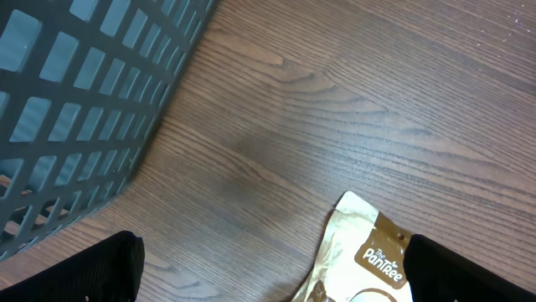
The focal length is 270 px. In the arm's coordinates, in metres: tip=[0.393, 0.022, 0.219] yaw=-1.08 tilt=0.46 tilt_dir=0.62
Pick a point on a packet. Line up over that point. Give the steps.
Packet: pixel (358, 275)
Where the gripper would land: (281, 181)
Offset right in the image: about 0.085 m
Offset up in the image: about -0.100 m
Image right, in the arm's axes = (cos(yaw), sin(yaw)) = (cos(-1.08), sin(-1.08)) = (0.471, -0.882)
Image up, in the arm's axes = (-sin(yaw), cos(yaw)) = (0.882, 0.471)
Move = offset right * image right + offset up * image up = 0.085 * (0.471, -0.882) + (-0.100) * (0.882, 0.471) = (-0.048, -0.122) m
Target = tip + move = (0.393, 0.022) + (-0.048, -0.122) = (0.345, -0.100) m
Distance to move = sqrt((-0.048)^2 + (-0.122)^2) = 0.131 m
Lined up to begin with (within 0.02 m)? 0.131 >= 0.02, so no
